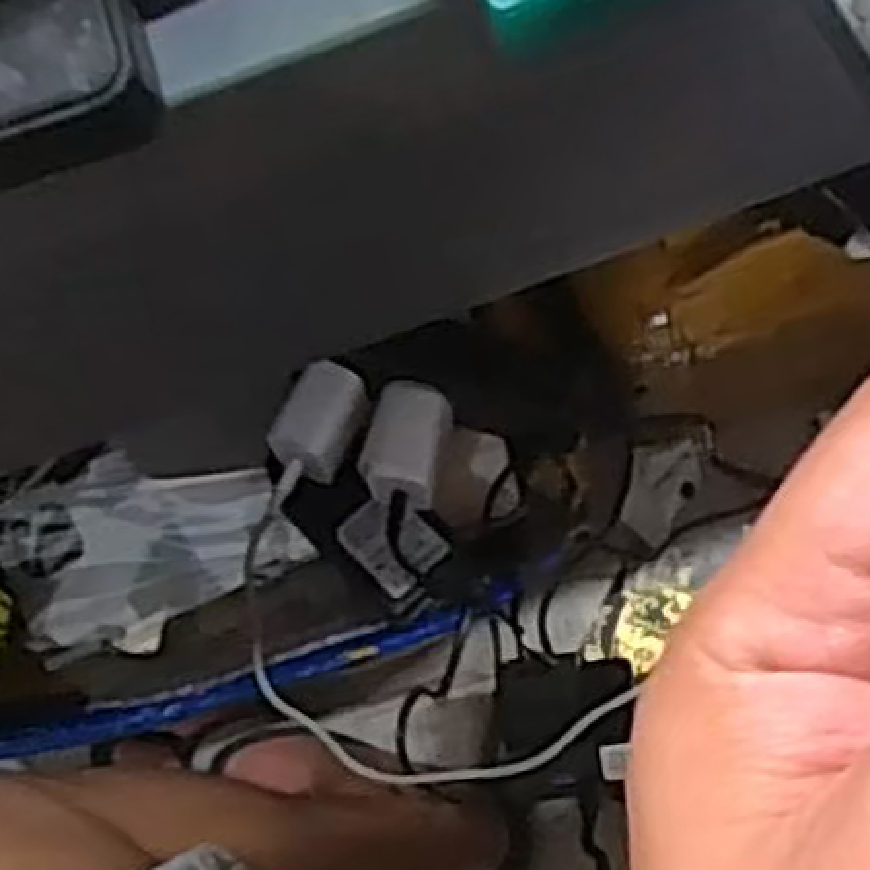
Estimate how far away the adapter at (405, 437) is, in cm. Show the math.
Opposite edges: (417, 384), (386, 503)
True span ≈ 5.4 cm
Span in pixels = √((417 - 386)² + (503 - 384)²) = 123 px
Focal length ≈ 1440 px
Distance = focal length · true span / span in pixels = 1440 · 5.4 / 123 = 63.2 cm
